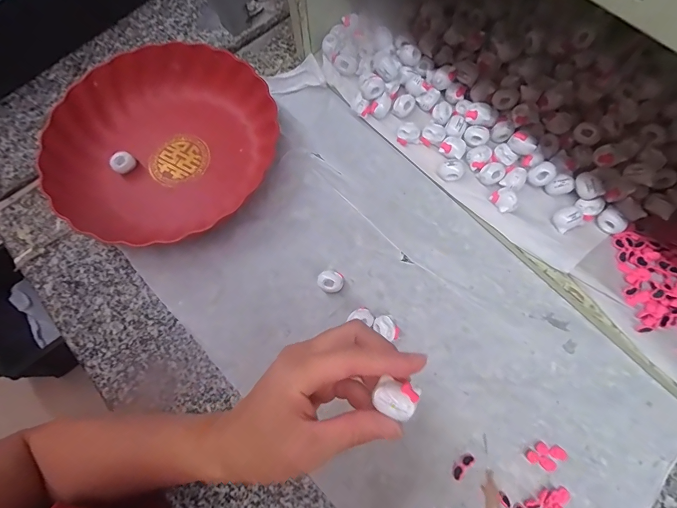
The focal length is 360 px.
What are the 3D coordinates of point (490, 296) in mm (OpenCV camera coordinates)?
(152, 42, 358)

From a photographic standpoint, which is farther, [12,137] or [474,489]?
[12,137]

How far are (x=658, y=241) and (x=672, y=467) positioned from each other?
0.202 metres

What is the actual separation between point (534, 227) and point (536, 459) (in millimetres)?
215

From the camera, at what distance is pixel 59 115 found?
389mm

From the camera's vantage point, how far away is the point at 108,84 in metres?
0.410

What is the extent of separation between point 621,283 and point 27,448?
529 millimetres

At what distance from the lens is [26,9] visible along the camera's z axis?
40.3cm

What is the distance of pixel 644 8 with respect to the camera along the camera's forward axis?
162 mm

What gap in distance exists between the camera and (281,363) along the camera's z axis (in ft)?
0.690

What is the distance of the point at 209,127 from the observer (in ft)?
1.424

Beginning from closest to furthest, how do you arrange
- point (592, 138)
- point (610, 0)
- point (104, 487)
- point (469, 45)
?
point (610, 0), point (104, 487), point (592, 138), point (469, 45)

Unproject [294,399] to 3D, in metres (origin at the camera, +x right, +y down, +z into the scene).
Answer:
(-0.025, 0.082, 0.202)

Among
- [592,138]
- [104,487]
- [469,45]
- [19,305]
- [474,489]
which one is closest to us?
[104,487]

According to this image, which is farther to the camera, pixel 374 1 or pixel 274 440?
pixel 374 1

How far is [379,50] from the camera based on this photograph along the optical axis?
1.306 feet

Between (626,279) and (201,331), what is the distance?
0.415m

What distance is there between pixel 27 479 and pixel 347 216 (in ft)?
1.106

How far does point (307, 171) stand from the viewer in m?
0.404

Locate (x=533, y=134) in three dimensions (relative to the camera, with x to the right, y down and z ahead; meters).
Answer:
(0.210, -0.128, 0.383)

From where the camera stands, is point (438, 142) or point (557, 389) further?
point (438, 142)

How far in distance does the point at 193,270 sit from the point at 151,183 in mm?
121

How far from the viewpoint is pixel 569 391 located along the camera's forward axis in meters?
0.329
